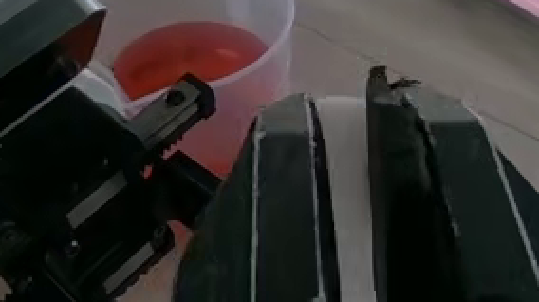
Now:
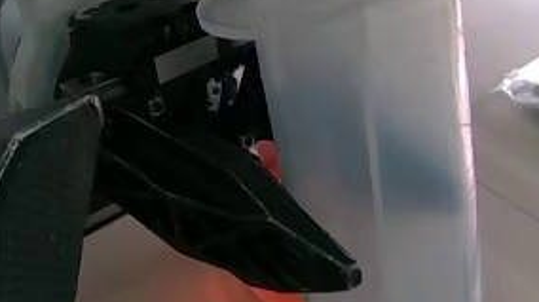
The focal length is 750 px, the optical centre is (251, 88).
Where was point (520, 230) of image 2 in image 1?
hidden
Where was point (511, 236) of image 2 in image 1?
hidden
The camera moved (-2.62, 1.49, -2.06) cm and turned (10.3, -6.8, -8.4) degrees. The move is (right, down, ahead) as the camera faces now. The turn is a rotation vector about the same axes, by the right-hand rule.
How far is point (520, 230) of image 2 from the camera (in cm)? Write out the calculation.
Match in image 1: hidden, so can't triangulate
Estimated depth ≈ 40.8 cm
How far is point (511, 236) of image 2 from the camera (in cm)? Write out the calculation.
Match in image 1: hidden, so can't triangulate
Estimated depth ≈ 40.6 cm
